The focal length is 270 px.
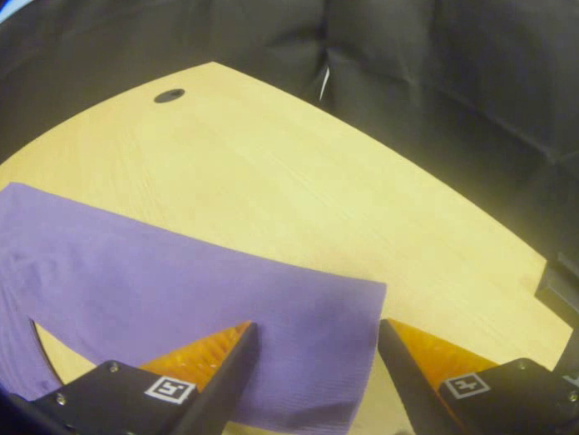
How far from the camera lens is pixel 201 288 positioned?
15.4 centimetres

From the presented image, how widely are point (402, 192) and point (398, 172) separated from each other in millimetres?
25

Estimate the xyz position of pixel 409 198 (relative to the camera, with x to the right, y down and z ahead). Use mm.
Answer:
(95, -16, 195)

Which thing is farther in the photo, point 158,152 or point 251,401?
point 158,152

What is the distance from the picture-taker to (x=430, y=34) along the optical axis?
0.293 meters

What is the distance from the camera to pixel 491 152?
0.340 m

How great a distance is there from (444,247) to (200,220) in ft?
0.582

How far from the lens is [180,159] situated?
230 millimetres

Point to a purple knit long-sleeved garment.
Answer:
(133,292)

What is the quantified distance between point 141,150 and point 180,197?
10.4 cm

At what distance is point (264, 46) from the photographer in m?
0.450

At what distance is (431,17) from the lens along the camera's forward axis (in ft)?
0.879

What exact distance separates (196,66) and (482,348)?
657 millimetres

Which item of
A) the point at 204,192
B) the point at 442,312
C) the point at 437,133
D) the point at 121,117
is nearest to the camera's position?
the point at 442,312

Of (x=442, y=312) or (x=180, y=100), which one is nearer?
(x=442, y=312)

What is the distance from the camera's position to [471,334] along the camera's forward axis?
123 millimetres

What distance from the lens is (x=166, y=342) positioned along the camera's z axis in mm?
130

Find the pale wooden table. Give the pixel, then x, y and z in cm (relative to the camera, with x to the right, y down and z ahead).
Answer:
(299, 175), at (0.7, -3.8, 21.2)

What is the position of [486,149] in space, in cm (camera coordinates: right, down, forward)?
(32.8, -12.8, 34.5)
